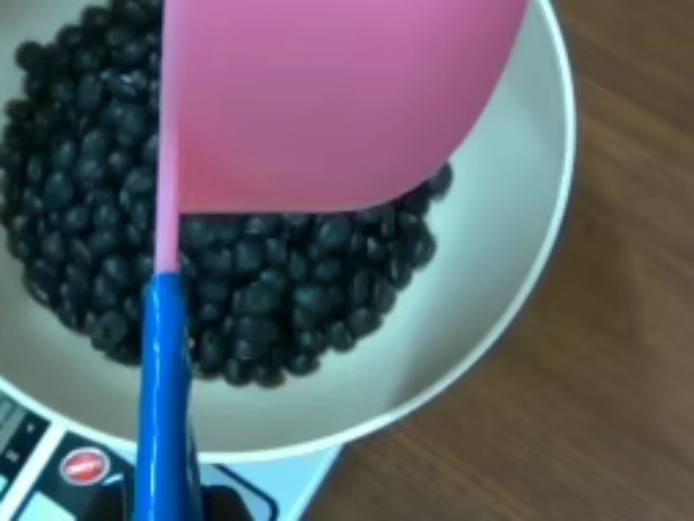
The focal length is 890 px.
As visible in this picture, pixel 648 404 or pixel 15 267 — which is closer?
pixel 15 267

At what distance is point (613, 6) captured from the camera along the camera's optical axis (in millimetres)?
339

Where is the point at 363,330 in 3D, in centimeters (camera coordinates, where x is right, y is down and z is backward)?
(0.3, 2.0, -26.0)

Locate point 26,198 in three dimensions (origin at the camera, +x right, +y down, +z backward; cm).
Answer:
(-9.3, -1.8, -24.6)

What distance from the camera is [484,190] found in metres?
0.251

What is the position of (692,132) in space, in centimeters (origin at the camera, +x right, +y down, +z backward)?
(11.7, -4.5, -33.4)

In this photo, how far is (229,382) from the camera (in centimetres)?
25.4

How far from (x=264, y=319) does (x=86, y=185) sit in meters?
0.064

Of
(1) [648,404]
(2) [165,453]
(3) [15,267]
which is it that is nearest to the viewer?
(2) [165,453]

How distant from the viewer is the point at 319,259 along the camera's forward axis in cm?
25.7

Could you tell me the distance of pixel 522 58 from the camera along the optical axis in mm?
226

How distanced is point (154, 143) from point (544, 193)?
0.104 metres

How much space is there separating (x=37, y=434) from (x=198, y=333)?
6.6 centimetres

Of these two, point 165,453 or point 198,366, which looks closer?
point 165,453

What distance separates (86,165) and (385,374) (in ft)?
0.330

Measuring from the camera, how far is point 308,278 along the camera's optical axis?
256mm

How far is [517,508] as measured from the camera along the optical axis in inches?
11.98

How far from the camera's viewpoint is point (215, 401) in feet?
0.791

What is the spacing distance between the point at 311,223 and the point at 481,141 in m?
0.052

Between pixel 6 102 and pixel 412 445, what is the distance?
169 mm

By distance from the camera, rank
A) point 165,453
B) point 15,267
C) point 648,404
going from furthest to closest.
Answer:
1. point 648,404
2. point 15,267
3. point 165,453

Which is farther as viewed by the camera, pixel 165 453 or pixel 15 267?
pixel 15 267

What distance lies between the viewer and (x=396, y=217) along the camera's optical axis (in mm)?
266
